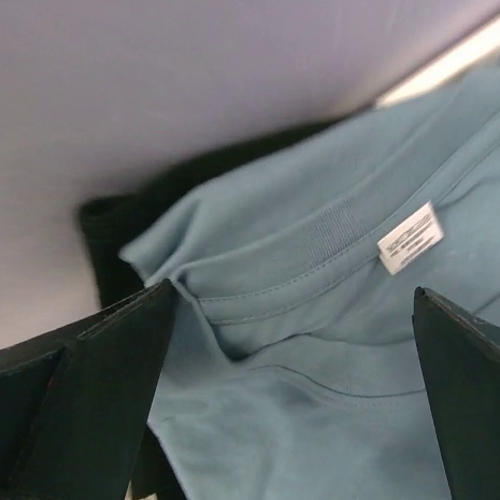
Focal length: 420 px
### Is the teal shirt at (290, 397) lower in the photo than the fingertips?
yes

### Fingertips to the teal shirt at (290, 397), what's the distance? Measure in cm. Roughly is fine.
6

